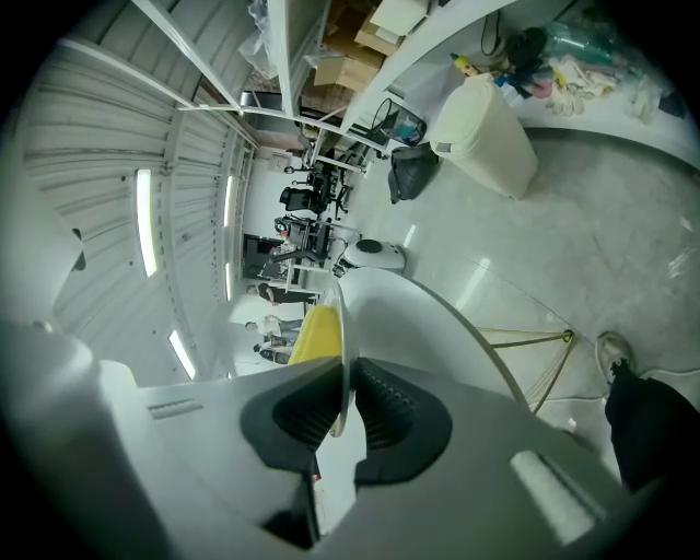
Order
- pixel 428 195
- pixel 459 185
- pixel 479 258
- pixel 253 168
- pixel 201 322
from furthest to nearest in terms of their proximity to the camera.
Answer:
pixel 253 168, pixel 201 322, pixel 428 195, pixel 459 185, pixel 479 258

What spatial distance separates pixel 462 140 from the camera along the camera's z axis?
37.2cm

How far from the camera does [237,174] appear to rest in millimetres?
2813

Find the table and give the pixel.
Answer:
[436,327]

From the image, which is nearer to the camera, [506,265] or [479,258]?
[506,265]

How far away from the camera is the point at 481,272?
659mm

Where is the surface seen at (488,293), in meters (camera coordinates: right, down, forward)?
(0.600, 0.073, 0.613)

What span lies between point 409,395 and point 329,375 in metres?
0.045

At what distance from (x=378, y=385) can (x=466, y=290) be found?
846 mm

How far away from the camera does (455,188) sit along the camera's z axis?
32.65 inches

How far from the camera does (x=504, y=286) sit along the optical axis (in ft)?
1.781

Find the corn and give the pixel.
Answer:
(315, 335)

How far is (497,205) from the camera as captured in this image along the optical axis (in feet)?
1.943

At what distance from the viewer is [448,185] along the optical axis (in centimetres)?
87.1

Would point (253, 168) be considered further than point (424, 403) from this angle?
Yes

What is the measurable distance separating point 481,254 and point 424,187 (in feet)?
2.205

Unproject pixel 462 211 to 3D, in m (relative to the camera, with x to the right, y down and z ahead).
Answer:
(0.608, -0.367, 0.790)

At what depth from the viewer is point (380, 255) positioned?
3.312ft
